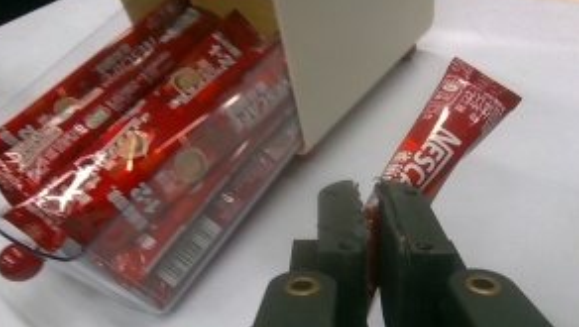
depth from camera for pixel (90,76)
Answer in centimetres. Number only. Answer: 24.6
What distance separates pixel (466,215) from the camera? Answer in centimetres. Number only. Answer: 20.5
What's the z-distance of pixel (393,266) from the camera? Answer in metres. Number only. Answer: 0.079
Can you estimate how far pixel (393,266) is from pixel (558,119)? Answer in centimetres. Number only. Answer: 22.0
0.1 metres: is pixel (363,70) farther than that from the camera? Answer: Yes.
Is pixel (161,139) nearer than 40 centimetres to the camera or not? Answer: Yes.
